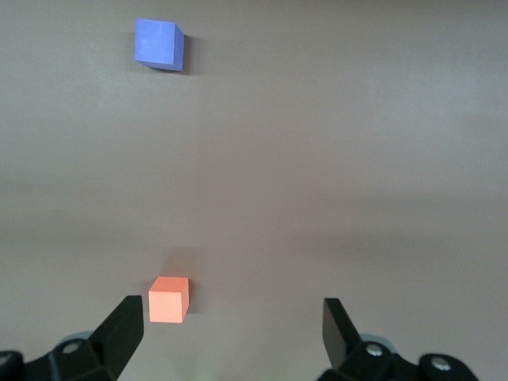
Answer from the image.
tell me up or down in the wrist image to point at the purple block @ (159, 44)

up

How far are you from the orange block @ (168, 300)? Measure from the fingertips.

44.8 cm

Distance the end effector must still advance to come level with the purple block @ (159, 44)?

33.2 cm

So is the purple block @ (159, 44) left of the fingers, or right of them?

left

